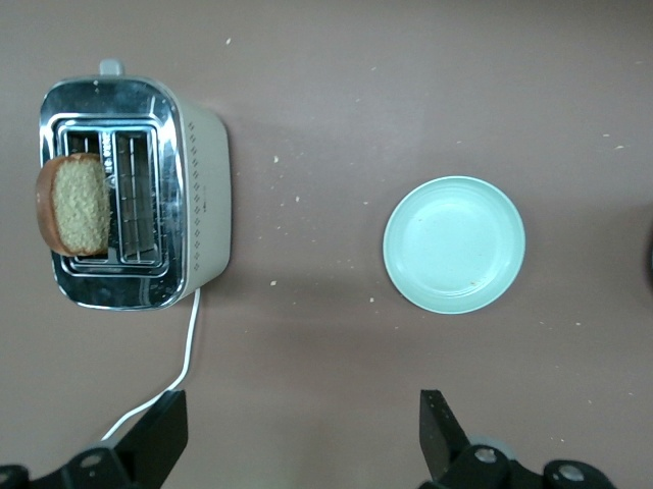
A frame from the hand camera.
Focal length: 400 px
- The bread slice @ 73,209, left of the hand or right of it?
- Left.
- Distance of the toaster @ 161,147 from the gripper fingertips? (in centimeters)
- 33.2 centimeters.
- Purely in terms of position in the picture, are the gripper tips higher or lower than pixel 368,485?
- Higher.
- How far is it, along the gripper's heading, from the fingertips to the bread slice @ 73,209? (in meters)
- 0.239 meters.
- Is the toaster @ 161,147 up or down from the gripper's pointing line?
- Up.
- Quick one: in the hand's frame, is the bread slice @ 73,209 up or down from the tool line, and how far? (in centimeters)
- 8.2 centimeters up.
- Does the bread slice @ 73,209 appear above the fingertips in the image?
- Yes.
